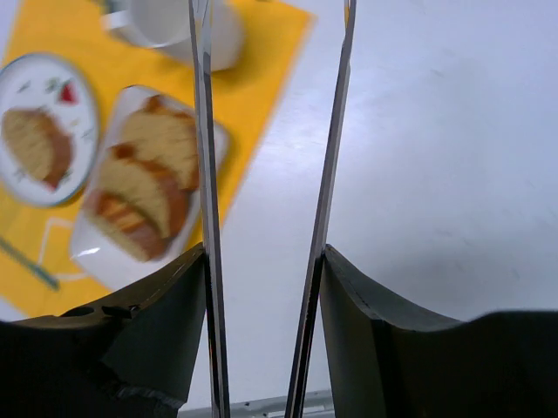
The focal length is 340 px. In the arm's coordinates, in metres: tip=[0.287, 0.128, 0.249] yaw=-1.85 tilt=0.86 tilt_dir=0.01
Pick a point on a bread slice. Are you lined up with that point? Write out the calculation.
Bread slice: at (146, 185)
Where the gripper would land, going straight down: (341, 214)
Offset right in the picture ≈ -0.203 m
Offset up in the picture ≈ 0.031 m
Picture right, in the arm's axes = (cos(yaw), sin(yaw)) = (cos(-1.85), sin(-1.85)) = (-0.276, -0.961)
Picture up, in the arm's axes = (-sin(yaw), cos(yaw)) = (0.961, -0.276)
Move = offset right * picture right + offset up * picture up = -0.203 * (-0.276, -0.961) + 0.031 * (0.961, -0.276) = (0.086, 0.187) m
New position = tip + move = (0.287, 0.128) + (0.086, 0.187) = (0.373, 0.315) m
Distance to move = sqrt(0.086^2 + 0.187^2) = 0.206 m
Lined up (within 0.02 m)? 0.206 >= 0.02, so no
